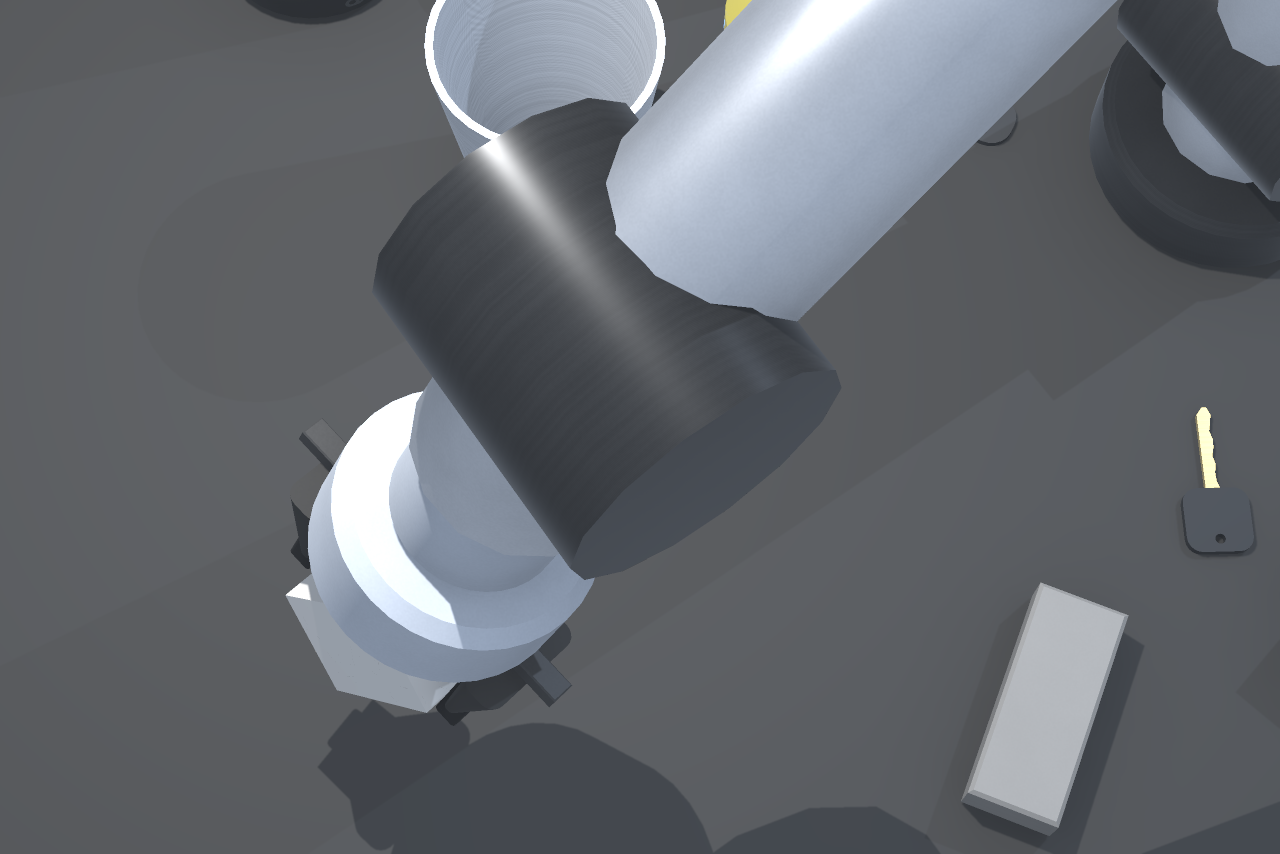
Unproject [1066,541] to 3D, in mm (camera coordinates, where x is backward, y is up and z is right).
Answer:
(-844, -44, 164)

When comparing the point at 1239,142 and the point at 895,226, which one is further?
the point at 895,226

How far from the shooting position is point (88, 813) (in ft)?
2.642

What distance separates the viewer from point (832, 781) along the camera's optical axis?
2.661 feet

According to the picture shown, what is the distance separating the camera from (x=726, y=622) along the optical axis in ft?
2.729

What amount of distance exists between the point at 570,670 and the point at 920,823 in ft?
0.465

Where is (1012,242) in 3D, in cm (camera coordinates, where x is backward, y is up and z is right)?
(-88.8, 7.5, 15.1)

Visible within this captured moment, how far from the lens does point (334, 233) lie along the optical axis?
88.7 centimetres

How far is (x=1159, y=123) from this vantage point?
867 millimetres

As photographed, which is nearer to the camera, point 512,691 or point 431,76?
point 512,691

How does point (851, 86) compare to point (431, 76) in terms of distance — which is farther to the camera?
point (431, 76)

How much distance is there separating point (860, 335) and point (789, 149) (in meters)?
0.372

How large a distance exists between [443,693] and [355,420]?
6.74 inches

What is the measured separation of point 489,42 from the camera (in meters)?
0.842

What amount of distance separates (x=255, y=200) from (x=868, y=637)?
304 millimetres

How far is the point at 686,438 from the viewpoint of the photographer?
50.3 centimetres

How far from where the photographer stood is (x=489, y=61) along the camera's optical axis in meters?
0.851
